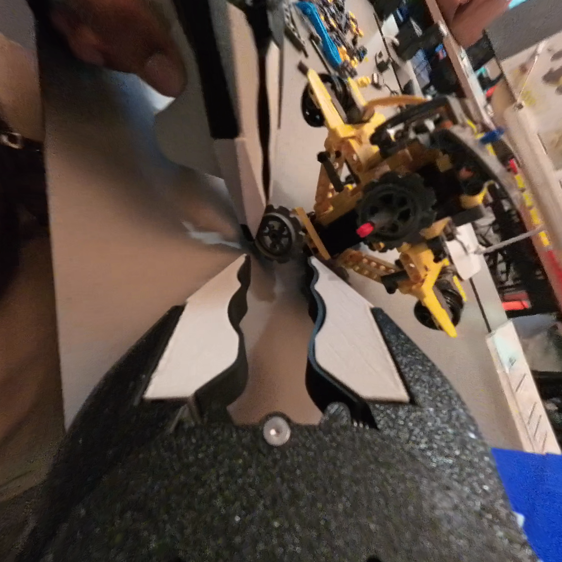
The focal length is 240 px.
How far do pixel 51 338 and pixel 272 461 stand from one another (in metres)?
0.124

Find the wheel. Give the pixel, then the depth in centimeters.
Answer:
(275, 235), 15.8 centimeters

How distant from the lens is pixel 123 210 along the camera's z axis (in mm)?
127

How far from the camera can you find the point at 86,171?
0.398 ft

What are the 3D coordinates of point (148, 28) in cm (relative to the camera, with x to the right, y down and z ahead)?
(-5.2, -9.9, 9.2)

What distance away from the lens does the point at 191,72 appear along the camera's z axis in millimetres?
103

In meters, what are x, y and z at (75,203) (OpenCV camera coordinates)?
(-0.100, -0.038, 0.115)

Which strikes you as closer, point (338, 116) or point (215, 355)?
point (215, 355)

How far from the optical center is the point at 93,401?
2.41 inches

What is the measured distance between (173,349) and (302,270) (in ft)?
0.440

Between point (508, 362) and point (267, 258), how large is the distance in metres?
0.560

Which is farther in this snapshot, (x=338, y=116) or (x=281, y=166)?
(x=281, y=166)

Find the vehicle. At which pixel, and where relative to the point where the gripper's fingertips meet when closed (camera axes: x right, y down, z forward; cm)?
(380, 182), offset (5.1, -3.6, -3.2)

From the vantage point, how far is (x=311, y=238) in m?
0.183

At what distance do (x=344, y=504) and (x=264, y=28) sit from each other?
0.181 metres

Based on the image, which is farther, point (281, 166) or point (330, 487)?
point (281, 166)

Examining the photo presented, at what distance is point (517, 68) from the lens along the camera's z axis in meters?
0.340

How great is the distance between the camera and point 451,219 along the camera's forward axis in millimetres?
124

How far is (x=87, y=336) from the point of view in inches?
4.11
